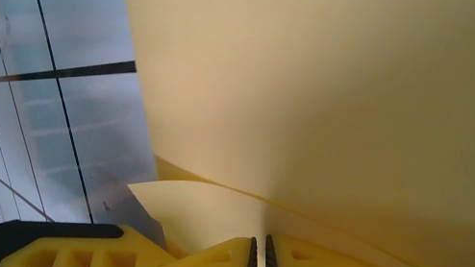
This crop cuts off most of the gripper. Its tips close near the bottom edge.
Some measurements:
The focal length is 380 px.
In the wrist camera view, aligning the jaws with the yellow paper at (345, 41) takes a move of 1.4 cm to the right and 5.4 cm up.
The camera sees the yellow paper at (345, 41) at a depth of 6.6 cm.
